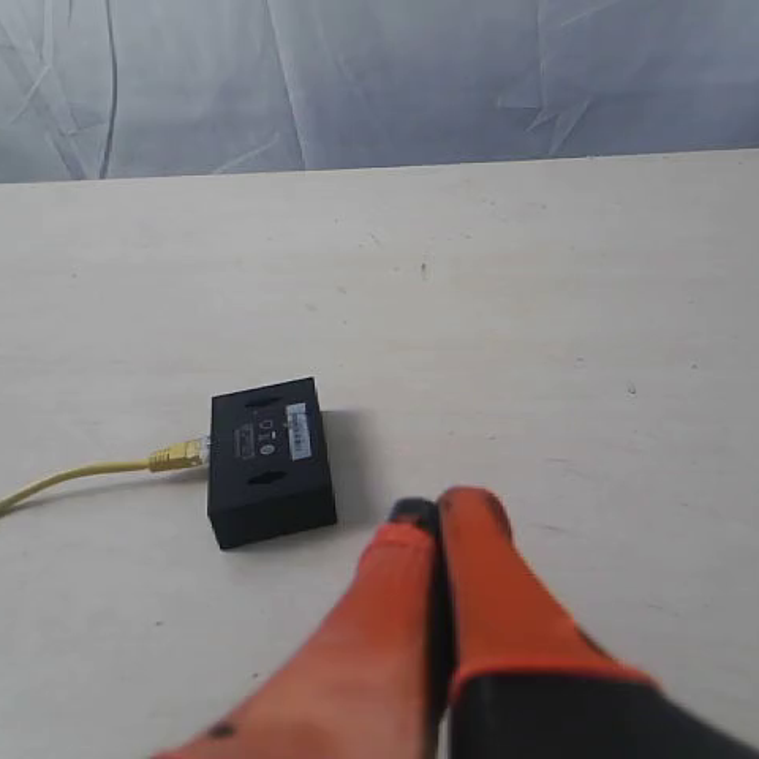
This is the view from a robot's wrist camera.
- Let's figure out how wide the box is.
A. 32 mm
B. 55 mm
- B
